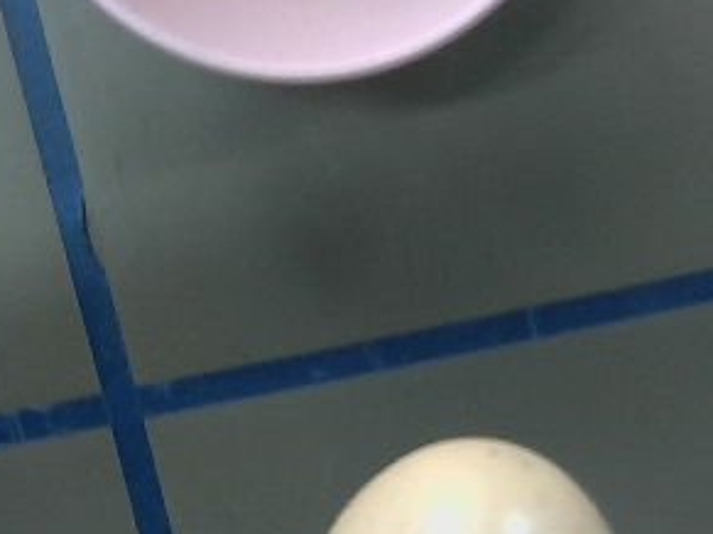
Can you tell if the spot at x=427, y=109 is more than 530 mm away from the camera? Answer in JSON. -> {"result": false}
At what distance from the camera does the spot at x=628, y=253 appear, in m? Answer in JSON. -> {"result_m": 0.320}
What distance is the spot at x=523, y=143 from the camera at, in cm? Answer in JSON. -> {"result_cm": 31.5}
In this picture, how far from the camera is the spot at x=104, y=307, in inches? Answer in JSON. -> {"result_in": 12.7}
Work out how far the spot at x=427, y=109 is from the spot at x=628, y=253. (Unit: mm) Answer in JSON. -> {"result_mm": 70}
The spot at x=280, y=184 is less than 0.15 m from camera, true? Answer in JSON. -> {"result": false}
